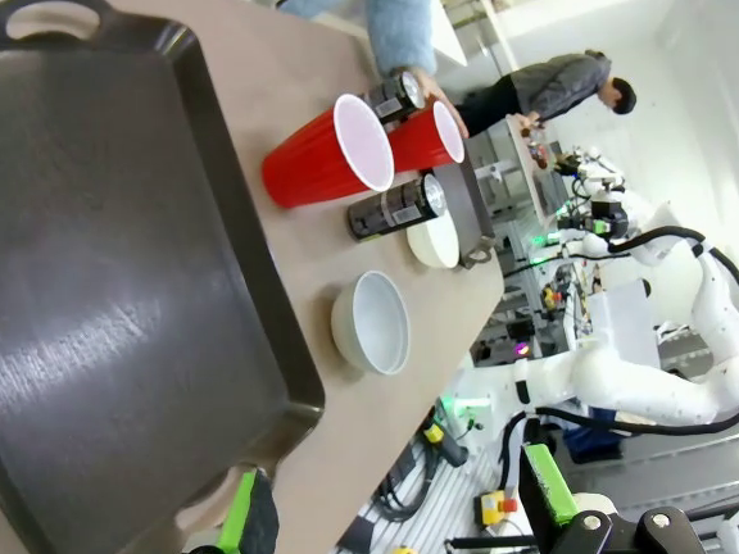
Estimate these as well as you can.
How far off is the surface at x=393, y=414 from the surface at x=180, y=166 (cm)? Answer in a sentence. As the crow flies, the surface at x=180, y=166 to the surface at x=393, y=414 is 37.1 cm.
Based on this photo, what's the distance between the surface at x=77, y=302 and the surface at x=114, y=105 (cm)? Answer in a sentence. distance from the surface at x=77, y=302 to the surface at x=114, y=105 is roughly 16.4 cm
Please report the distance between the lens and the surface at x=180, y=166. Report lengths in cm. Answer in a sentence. Relative to the camera, the surface at x=180, y=166 sits at a depth of 36.5 cm.
